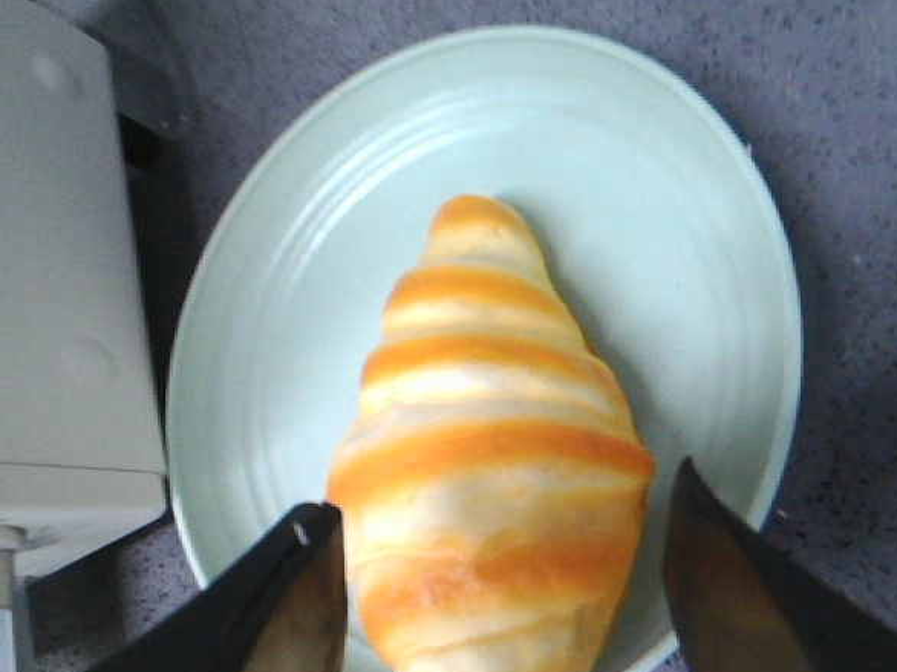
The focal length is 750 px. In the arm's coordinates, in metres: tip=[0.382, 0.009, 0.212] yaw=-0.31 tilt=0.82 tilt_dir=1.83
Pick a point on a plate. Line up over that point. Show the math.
Plate: pixel (645, 196)
Going straight down, the gripper lands at: (623, 559)
Gap right in the picture ~ 0.003 m
Gap up in the picture ~ 0.096 m
Picture right, in the arm's axes = (cos(yaw), sin(yaw)) = (cos(-0.31), sin(-0.31)) = (0.952, -0.305)
Picture up, in the arm's axes = (-sin(yaw), cos(yaw)) = (0.305, 0.952)
Move = gap right * picture right + gap up * picture up = 0.003 * (0.952, -0.305) + 0.096 * (0.305, 0.952) = (0.032, 0.090) m
New position = tip + move = (0.382, 0.009) + (0.032, 0.090) = (0.414, 0.099) m
Length of the move = sqrt(0.032**2 + 0.090**2) = 0.096 m
Lined up to begin with (within 0.02 m)? 0.096 >= 0.02, so no
